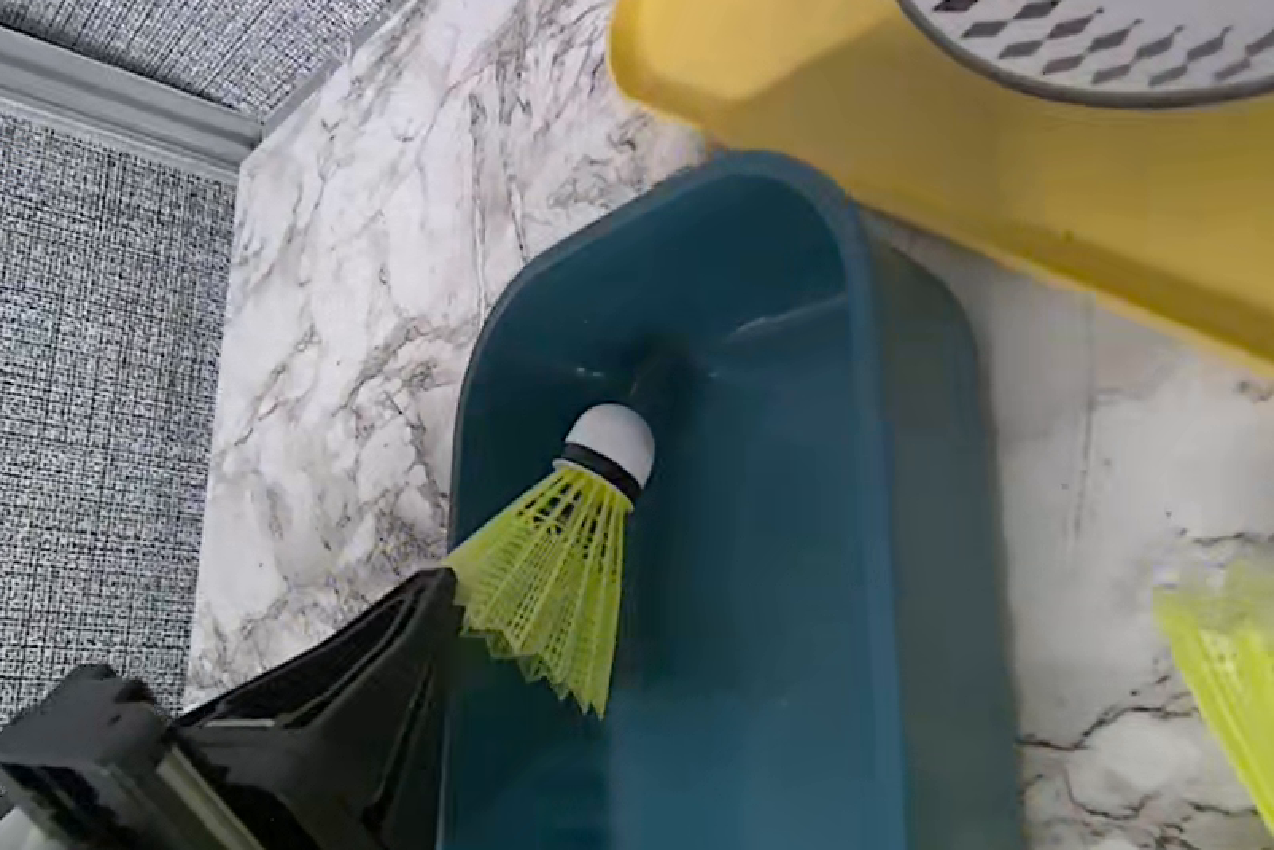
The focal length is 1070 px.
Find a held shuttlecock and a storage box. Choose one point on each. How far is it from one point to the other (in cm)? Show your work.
Held shuttlecock: at (554, 559), depth ≈ 29.8 cm
Storage box: at (929, 678), depth ≈ 21.6 cm
Gap across the image ≈ 7.7 cm
Depth gap = 29.8 − 21.6 = 8.2 cm
Straight-line distance = √(gap across the image² + depth gap²) = √(7.7² + 8.2²) = 11.2 cm
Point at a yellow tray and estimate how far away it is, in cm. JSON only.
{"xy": [1126, 228], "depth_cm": 24.5}
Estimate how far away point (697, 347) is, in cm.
34.6
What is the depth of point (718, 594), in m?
0.331
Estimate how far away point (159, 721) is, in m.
0.207
